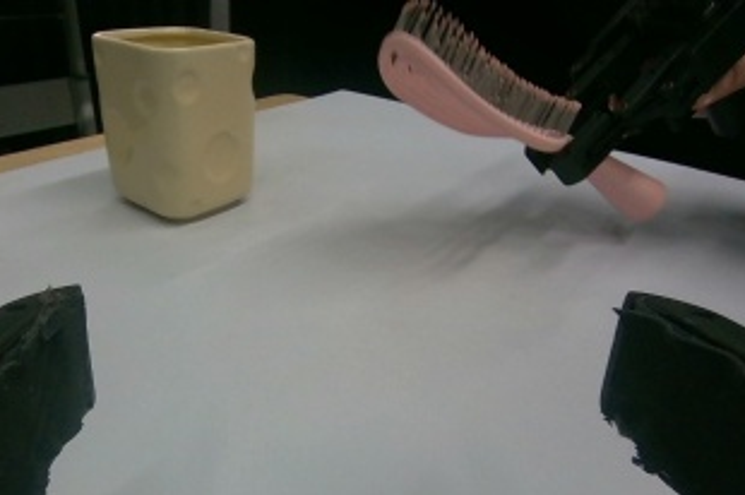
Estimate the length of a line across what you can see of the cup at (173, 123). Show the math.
True size ≈ 9.8 cm
Opposite edges: (105, 126), (254, 120)
Apparent size = sqrt((254 - 105)^2 + (126 - 120)^2) = 149 px
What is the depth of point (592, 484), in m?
0.194
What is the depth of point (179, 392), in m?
0.222
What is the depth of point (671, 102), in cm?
28.2
